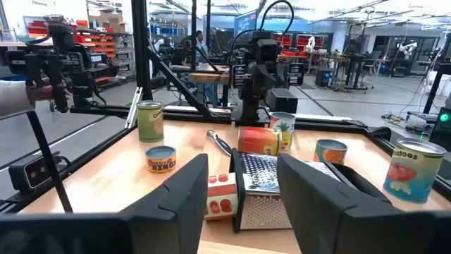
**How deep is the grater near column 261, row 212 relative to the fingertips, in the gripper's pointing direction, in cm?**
15.3 centimeters

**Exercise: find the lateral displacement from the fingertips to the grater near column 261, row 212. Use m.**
0.038 meters to the right

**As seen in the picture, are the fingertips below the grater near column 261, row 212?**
no

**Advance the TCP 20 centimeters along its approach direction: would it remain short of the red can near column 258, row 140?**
yes

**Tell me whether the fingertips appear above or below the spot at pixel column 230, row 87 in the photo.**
below

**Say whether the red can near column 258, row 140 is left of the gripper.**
no

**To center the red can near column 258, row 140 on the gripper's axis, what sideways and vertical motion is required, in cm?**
6.6 centimeters to the right / 16.0 centimeters down

